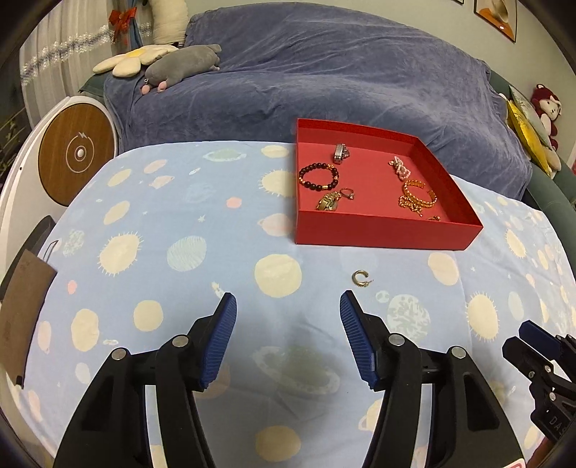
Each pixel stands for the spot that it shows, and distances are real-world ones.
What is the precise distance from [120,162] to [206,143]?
0.671 feet

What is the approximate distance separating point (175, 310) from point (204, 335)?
0.13m

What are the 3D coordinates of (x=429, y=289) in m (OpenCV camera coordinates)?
(0.155, 0.053, 0.207)

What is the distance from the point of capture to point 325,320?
18.7 cm

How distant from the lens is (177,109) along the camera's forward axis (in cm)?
71.9

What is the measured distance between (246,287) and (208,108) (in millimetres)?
815

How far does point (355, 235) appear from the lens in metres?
0.22

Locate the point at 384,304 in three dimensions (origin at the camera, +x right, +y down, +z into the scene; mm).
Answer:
(92, 60, 197)

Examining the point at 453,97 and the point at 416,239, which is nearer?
the point at 416,239

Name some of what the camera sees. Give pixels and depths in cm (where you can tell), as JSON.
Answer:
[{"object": "shallow red tray", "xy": [382, 232], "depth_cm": 21.9}, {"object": "small ring", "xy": [347, 193]}, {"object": "pale blue planet-print cloth", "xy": [162, 223], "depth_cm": 24.7}, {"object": "gold watch", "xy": [328, 202], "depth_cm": 26.2}, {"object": "small gold hoop earring", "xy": [361, 279]}, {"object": "gold chain bracelet", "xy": [416, 202]}]

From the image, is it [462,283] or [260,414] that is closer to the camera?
[260,414]

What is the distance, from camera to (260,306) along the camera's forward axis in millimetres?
193

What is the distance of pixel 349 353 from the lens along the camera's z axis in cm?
16.8

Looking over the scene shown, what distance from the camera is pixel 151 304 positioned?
0.18m

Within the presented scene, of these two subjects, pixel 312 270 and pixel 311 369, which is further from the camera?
pixel 312 270

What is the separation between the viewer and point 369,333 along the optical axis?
0.266ft

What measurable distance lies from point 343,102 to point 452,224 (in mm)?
679

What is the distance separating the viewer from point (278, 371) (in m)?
0.16
